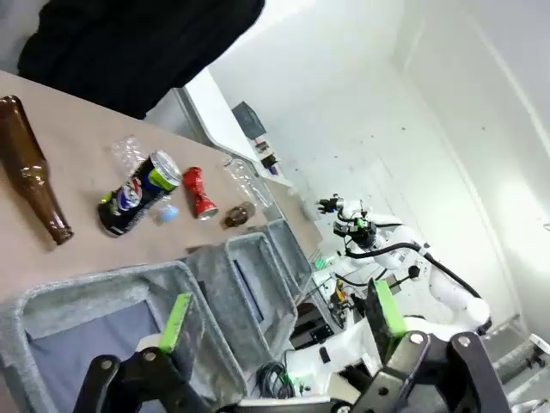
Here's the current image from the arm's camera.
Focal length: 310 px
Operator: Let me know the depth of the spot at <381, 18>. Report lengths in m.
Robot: Approximately 2.48 m.
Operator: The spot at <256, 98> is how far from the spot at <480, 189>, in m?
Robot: Approximately 2.73 m.
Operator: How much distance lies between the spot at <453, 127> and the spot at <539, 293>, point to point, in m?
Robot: Approximately 2.16 m.
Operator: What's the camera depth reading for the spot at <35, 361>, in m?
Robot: Approximately 0.20 m.
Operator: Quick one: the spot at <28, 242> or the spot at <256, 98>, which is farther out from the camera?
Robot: The spot at <256, 98>.
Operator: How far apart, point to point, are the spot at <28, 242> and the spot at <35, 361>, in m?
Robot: Approximately 0.14 m.
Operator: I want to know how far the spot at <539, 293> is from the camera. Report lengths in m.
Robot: Approximately 2.49 m.
